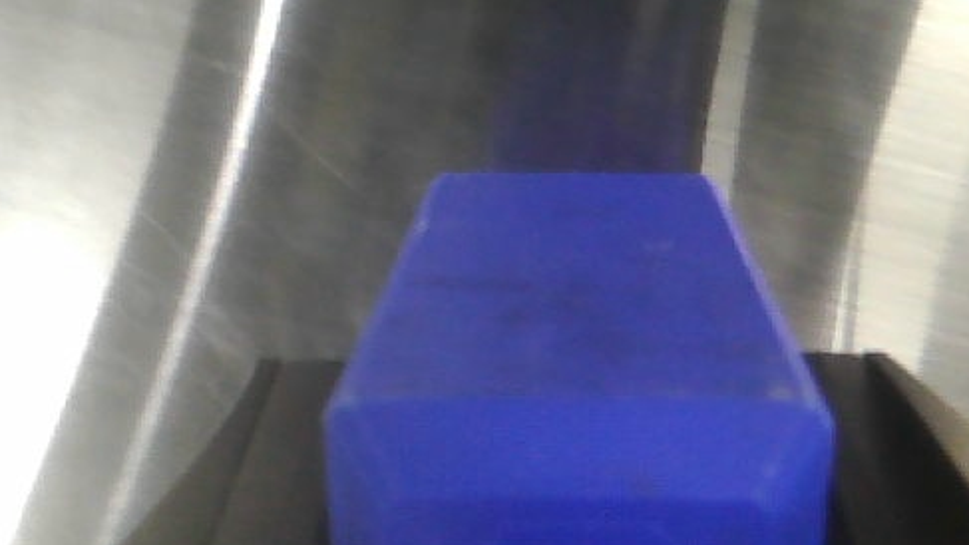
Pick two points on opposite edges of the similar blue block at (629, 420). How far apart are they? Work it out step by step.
True span ~ 3.8 cm
Opposite edges: (327, 420), (830, 420)
Apparent span = 830 - 327 = 503 px
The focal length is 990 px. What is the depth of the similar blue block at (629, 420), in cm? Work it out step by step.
Distance = focal length * true span / apparent span = 990 * 3.8 / 503 = 7.5 cm
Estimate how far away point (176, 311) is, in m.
0.196
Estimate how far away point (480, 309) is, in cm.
9.6
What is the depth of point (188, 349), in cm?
19.8
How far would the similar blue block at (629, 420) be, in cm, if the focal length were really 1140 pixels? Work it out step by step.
Distance = focal length * true span / apparent span = 1140 * 3.8 / 503 = 8.6 cm
